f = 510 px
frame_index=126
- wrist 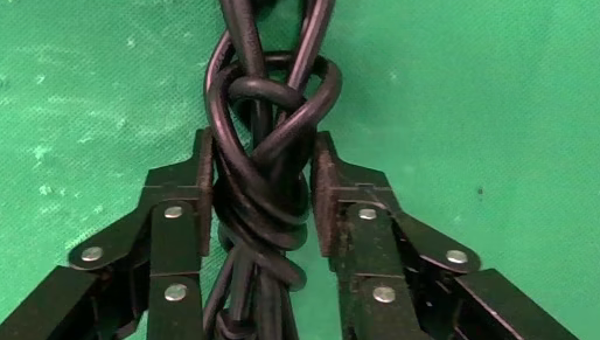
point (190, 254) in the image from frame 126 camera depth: 4.2 in
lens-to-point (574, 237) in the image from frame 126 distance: 8.6 in
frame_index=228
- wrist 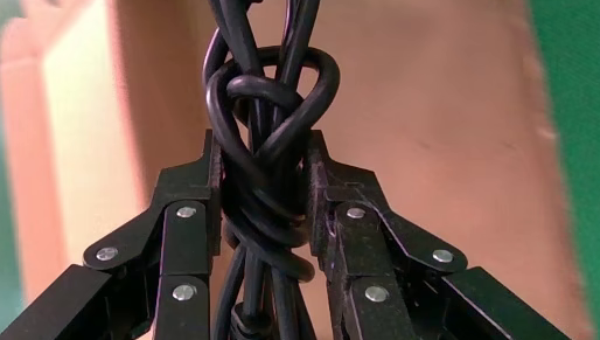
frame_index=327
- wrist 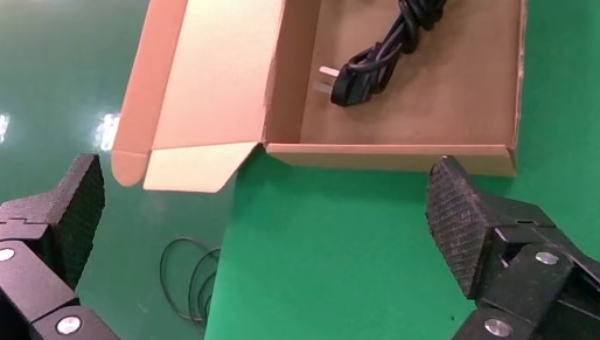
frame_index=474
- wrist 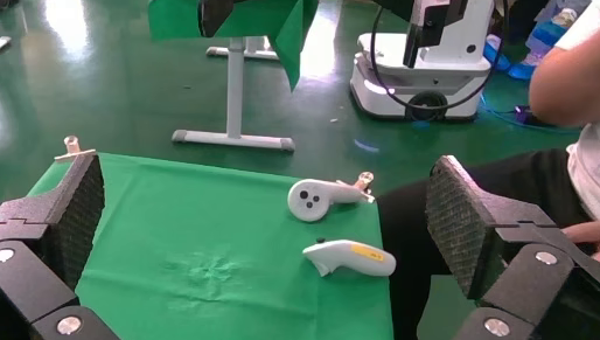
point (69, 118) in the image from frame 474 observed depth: 91.9 in
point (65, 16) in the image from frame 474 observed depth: 129.6 in
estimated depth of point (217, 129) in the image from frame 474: 93.8 in
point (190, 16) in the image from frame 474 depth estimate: 64.8 in
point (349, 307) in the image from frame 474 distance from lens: 27.7 in
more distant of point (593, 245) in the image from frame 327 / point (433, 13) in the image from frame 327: point (433, 13) in the image from frame 327
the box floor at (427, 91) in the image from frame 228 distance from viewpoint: 8.9 in
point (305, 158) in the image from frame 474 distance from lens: 88.3 in
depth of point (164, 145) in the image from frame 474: 88.4 in
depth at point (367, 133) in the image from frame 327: 16.8 in
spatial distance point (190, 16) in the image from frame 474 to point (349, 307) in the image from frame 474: 49.2 in
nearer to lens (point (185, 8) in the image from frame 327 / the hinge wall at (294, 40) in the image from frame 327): the hinge wall at (294, 40) in the image from frame 327
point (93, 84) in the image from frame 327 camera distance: 62.8 in
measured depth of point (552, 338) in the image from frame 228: 3.9 in
